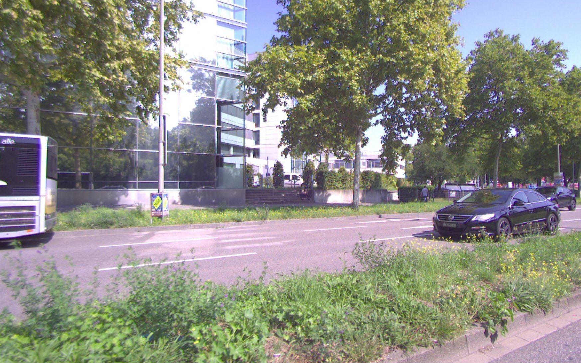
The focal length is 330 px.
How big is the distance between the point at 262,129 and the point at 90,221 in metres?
60.0

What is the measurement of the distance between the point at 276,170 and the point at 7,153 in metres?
23.4

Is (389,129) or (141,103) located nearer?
(141,103)

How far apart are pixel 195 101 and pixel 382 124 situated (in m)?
19.7

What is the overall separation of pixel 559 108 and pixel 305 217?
20830 mm

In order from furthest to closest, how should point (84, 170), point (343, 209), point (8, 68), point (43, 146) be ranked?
1. point (84, 170)
2. point (343, 209)
3. point (8, 68)
4. point (43, 146)

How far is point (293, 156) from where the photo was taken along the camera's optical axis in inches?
1705

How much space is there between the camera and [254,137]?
72.0 m

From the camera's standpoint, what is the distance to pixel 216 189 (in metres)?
24.2

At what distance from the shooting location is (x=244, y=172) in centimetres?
2709

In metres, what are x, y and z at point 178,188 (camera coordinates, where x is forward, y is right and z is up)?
(22.84, -7.74, -0.44)

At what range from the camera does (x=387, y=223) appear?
1263 cm

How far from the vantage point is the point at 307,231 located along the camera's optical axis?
33.9 ft

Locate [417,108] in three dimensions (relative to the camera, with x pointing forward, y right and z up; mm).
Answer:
(20377, 8005, 4444)

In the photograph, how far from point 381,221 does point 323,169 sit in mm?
16052

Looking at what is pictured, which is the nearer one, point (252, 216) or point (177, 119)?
point (252, 216)

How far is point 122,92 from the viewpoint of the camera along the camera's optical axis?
13.9 meters

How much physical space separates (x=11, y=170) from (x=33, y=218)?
120 centimetres

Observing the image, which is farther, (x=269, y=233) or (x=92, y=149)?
(x=92, y=149)

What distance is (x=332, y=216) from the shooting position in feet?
51.5

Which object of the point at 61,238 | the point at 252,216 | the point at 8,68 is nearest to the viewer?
the point at 61,238

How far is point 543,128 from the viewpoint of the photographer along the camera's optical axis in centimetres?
2577

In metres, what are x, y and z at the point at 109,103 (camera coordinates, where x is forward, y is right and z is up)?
(14.19, -7.72, 3.19)
